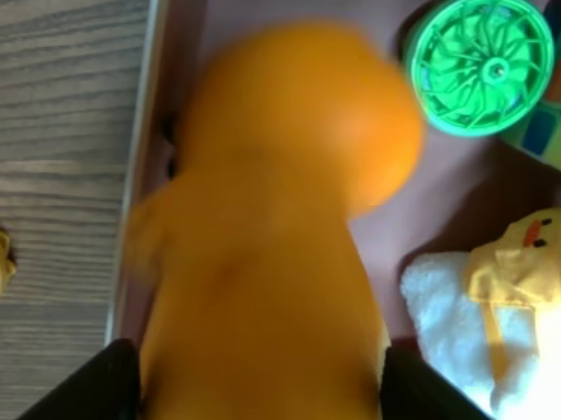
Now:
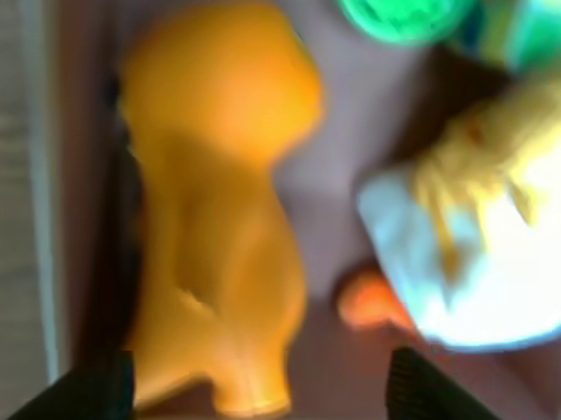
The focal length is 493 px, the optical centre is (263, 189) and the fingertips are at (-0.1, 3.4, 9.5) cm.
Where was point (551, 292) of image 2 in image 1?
out of view
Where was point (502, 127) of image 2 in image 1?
out of view
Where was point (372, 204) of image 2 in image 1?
[418, 288]
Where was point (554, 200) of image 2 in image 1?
out of view
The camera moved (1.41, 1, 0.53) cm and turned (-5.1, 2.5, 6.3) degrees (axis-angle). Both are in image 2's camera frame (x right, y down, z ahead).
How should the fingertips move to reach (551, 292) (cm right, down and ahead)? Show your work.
Same point in image 1: out of view, so can't triangulate
Depth ≈ 16.8 cm
Right of the camera = (x − centre x) × depth / focal length = (551 − 263) × 16.8 / 493 = 9.8 cm
Down from the camera = (y − centre y) × depth / focal length = (292 − 189) × 16.8 / 493 = 3.5 cm
Offset = (right, down, depth) − fingertips = (9.8, 3.5, 16.8) − (-0.1, 3.4, 9.5) = (9.9, 0.1, 7.3) cm
If I closed now, would that point be between the fingertips? no
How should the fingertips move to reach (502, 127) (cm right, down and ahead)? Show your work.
Same point in image 1: out of view, so can't triangulate
Depth ≈ 14.2 cm
Right of the camera = (x − centre x) × depth / focal length = (502 − 263) × 14.2 / 493 = 6.9 cm
Down from the camera = (y − centre y) × depth / focal length = (127 − 189) × 14.2 / 493 = -1.8 cm
Offset = (right, down, depth) − fingertips = (6.9, -1.8, 14.2) − (-0.1, 3.4, 9.5) = (7.0, -5.2, 4.7) cm
If I closed now, would that point be between the fingertips? no
